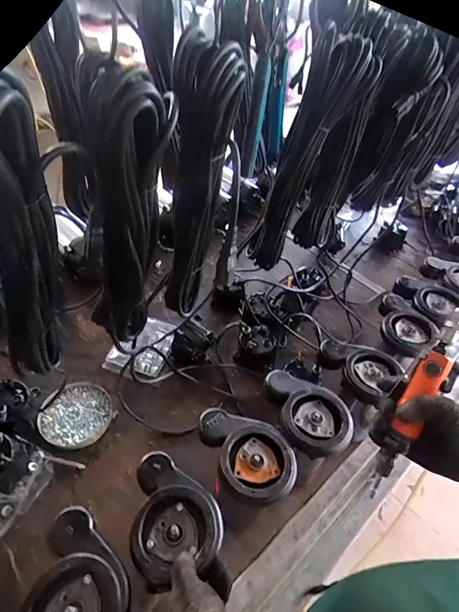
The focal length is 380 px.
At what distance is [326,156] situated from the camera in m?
0.593

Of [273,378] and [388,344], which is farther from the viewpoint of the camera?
[388,344]

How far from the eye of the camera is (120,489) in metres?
0.713

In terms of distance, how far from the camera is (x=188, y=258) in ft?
1.641

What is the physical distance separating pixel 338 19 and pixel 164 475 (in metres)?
0.641

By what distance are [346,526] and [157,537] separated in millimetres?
366

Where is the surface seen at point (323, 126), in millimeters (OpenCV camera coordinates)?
(125, -240, 502)

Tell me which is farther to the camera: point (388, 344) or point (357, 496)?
point (388, 344)

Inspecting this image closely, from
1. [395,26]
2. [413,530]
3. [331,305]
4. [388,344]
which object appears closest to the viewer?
[395,26]

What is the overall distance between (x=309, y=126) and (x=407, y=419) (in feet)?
1.317

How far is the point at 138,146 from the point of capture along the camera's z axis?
320mm

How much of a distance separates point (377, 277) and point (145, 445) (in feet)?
2.840

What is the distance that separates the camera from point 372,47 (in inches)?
17.92

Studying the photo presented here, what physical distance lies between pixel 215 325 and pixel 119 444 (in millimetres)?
389

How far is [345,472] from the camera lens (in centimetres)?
74.3

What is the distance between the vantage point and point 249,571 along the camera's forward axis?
0.612m

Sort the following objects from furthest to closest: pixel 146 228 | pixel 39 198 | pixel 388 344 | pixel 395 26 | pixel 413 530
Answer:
pixel 413 530, pixel 388 344, pixel 395 26, pixel 146 228, pixel 39 198

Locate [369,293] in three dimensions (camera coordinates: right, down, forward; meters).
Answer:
(0.434, -0.038, 1.166)

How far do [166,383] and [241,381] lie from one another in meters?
0.179

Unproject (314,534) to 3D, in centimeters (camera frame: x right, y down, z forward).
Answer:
(15.2, 40.9, 67.3)

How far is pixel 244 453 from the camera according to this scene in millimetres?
586

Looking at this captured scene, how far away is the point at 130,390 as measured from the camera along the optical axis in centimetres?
81.0

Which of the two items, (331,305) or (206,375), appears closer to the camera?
(206,375)
